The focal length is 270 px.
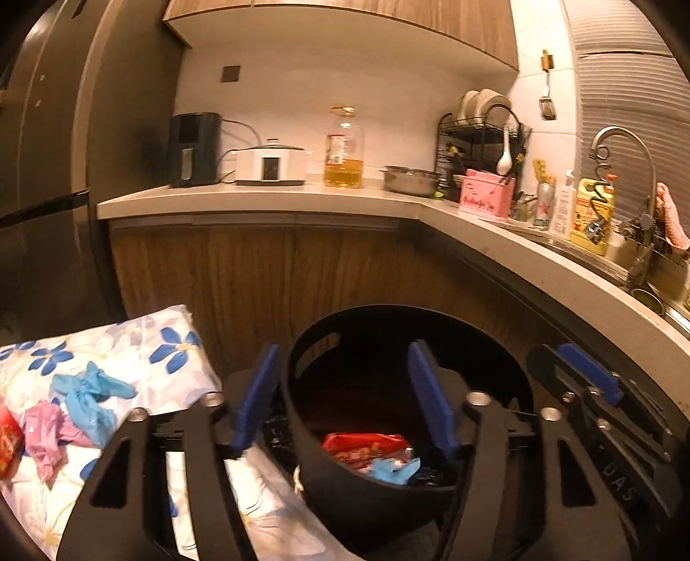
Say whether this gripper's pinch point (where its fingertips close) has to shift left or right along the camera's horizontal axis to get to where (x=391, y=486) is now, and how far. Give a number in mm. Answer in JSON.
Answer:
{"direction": "right", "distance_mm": 26}

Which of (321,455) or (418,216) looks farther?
(418,216)

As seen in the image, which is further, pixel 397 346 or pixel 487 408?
pixel 397 346

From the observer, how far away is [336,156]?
36.39 inches

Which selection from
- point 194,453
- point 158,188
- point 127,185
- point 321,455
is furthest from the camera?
point 158,188

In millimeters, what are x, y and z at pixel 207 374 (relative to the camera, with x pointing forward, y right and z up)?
(276, -163, -110)

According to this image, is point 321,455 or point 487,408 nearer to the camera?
point 487,408

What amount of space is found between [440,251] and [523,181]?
0.659 m

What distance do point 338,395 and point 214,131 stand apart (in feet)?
3.368

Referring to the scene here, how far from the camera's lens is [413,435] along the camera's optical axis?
1.065ft

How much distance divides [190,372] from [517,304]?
494 mm

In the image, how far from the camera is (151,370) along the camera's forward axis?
0.827 ft

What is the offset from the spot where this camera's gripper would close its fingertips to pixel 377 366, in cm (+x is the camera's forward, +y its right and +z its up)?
(19.2, 4.2, -7.0)

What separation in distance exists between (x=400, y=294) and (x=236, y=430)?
0.783 m

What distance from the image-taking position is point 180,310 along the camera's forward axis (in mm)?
385

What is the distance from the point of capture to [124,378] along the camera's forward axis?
0.742 ft

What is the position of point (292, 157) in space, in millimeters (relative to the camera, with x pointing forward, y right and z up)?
(838, -175, 429)

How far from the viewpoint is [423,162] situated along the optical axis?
3.927ft

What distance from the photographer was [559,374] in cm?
9.2

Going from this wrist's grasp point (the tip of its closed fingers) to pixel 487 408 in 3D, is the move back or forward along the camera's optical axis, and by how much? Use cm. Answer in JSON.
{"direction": "back", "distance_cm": 6.1}

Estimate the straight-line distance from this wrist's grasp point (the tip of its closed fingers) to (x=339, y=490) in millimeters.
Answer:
103

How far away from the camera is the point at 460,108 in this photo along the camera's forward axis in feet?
2.919

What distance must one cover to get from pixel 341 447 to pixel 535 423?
0.327 metres

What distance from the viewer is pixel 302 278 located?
2.467 ft

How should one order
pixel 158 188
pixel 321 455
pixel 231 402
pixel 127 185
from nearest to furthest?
pixel 231 402, pixel 321 455, pixel 127 185, pixel 158 188

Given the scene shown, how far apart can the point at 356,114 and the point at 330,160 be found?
34.8cm

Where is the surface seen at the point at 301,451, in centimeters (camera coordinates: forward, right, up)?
(16.1, -3.0, -12.0)
